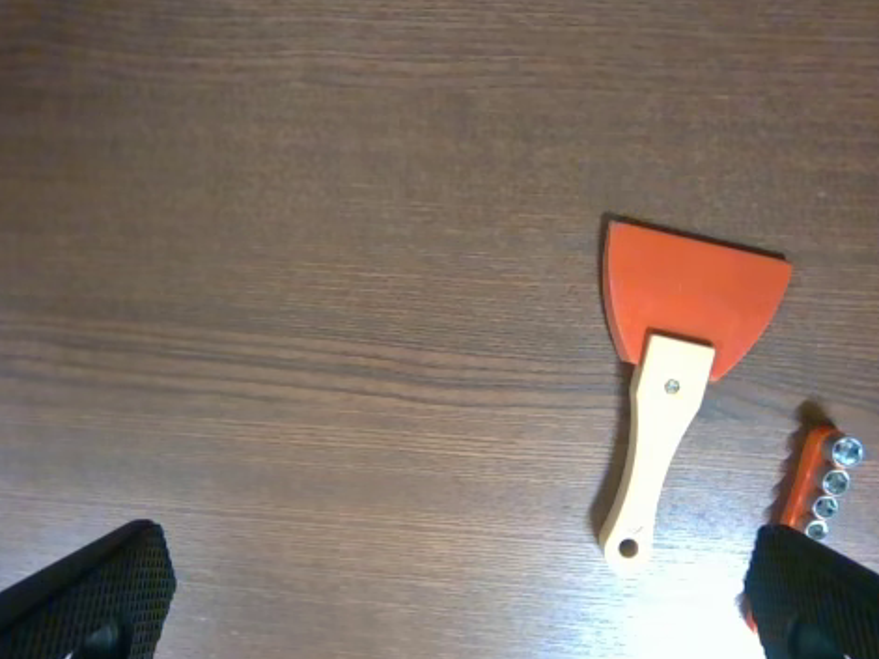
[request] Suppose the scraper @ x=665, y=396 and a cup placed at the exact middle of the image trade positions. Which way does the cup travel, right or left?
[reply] right
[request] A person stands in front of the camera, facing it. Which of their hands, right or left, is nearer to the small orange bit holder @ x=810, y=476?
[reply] left
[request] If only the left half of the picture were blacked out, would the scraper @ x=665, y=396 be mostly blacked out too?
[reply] no
